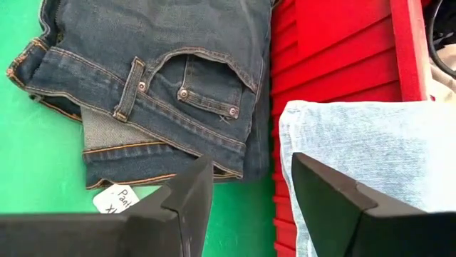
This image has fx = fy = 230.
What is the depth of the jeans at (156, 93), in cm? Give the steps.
Real size ≈ 26.5 cm
Opposite edges: (30, 93), (267, 93)
Apparent size = 267 - 30 = 237 px
Distance = focal length * real size / apparent size = 230 * 26.5 / 237 = 25.7 cm
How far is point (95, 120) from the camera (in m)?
0.214
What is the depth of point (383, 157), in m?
0.179
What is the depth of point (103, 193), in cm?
23.7
